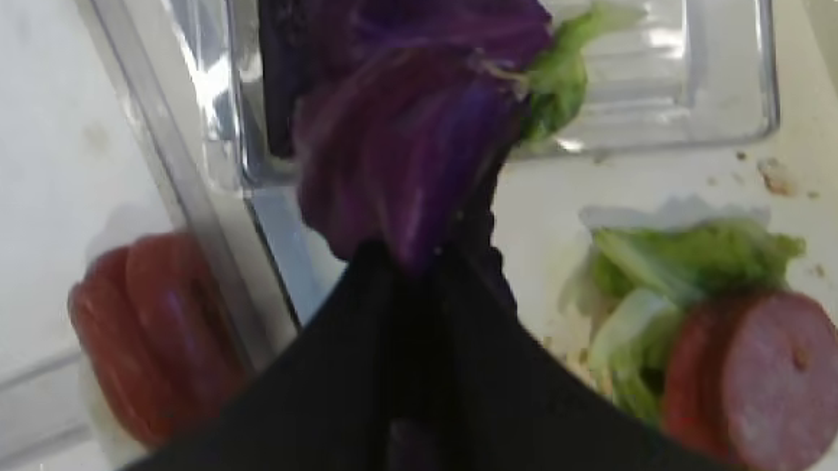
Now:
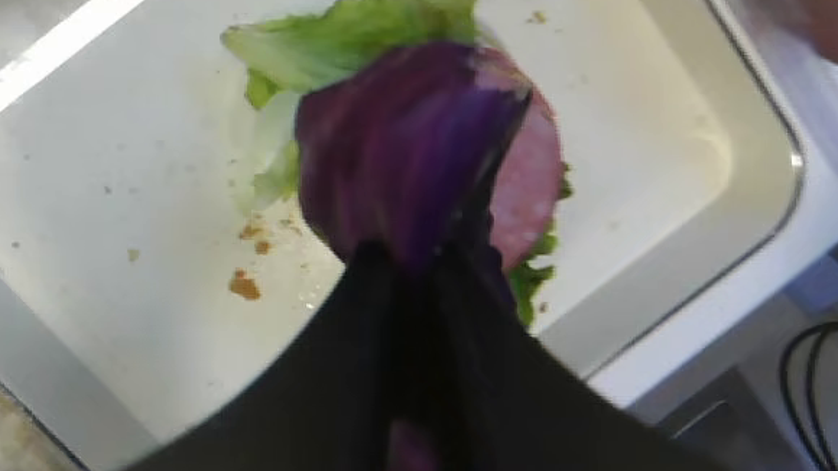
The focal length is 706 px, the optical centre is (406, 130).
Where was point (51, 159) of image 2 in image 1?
hidden
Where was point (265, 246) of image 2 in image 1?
hidden
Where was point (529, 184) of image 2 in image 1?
[831, 421]
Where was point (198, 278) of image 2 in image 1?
hidden
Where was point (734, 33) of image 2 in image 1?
out of view
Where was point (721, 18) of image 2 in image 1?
out of view
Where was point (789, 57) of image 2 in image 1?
out of view
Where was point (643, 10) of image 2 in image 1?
out of view
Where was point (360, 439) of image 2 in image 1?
on the gripper
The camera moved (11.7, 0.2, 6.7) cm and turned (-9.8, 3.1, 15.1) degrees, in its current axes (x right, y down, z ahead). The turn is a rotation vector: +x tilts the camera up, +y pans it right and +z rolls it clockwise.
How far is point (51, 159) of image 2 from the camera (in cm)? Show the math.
Match in image 1: hidden, so can't triangulate
Estimated depth ≈ 23.3 cm
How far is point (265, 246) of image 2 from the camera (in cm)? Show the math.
Match in image 1: hidden, so can't triangulate
Estimated depth ≈ 24.7 cm
